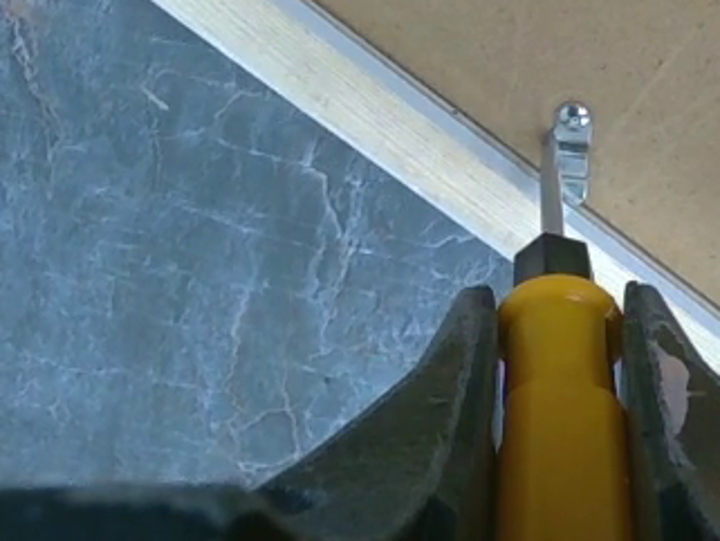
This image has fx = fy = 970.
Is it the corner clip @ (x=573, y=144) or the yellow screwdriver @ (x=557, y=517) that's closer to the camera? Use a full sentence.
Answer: In this photo, of the corner clip @ (x=573, y=144) and the yellow screwdriver @ (x=557, y=517), the one closer to the camera is the yellow screwdriver.
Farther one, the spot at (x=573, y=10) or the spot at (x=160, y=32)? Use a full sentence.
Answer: Checking the spot at (x=573, y=10) against the spot at (x=160, y=32), the farther from the camera turns out to be the spot at (x=160, y=32).
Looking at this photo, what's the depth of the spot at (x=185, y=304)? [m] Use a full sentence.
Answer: The distance between the camera and the spot at (x=185, y=304) comes out to 0.260 m.
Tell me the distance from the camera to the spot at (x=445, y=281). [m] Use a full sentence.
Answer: The spot at (x=445, y=281) sits 0.233 m from the camera.
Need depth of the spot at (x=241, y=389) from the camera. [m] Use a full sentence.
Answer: Relative to the camera, the spot at (x=241, y=389) sits at a depth of 0.272 m.
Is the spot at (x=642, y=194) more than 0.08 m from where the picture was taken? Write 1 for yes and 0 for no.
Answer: 1
